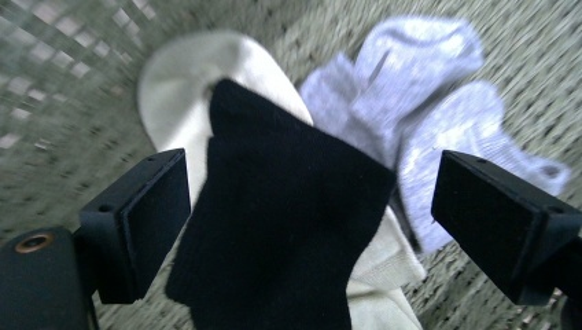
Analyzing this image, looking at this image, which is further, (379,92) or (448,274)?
(448,274)

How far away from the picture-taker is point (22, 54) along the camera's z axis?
0.119m

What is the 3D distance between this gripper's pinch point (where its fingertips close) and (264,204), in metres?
0.035

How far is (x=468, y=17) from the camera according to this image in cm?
16.7

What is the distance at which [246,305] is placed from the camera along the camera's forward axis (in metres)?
0.136

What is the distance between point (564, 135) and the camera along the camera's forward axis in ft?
0.580

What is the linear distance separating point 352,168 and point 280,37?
8.1cm

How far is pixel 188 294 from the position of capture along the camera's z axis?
0.144 meters

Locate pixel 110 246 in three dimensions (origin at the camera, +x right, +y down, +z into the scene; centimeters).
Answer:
(-3.9, 1.8, 6.5)

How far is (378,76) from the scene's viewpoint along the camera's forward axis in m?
0.119

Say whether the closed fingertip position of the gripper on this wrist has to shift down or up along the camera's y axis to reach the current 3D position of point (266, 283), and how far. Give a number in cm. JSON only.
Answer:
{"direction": "down", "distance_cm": 5.2}

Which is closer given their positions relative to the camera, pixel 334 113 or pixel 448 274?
pixel 334 113

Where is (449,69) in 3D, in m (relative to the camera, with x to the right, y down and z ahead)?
(0.064, -0.039, 0.120)

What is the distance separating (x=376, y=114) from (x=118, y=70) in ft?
0.397

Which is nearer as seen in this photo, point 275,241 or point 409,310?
point 275,241

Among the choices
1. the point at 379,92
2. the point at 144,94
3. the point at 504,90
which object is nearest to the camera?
the point at 379,92

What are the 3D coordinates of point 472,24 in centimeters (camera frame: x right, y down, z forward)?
(10.3, -8.0, 16.7)

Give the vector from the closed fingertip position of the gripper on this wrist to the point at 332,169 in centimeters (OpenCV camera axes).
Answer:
(0.8, 0.0, 1.6)

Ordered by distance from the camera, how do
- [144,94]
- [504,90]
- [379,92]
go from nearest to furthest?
[379,92], [144,94], [504,90]

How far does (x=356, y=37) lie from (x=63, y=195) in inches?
6.75

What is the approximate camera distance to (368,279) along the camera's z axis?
0.153 m

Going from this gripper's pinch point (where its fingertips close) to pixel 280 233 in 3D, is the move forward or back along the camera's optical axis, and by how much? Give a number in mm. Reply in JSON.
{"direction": "forward", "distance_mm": 22}

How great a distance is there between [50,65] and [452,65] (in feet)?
0.544

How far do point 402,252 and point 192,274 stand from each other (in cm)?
10.2

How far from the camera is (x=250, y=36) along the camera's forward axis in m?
0.155

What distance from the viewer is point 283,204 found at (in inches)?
5.21

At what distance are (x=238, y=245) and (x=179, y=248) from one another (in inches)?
1.23
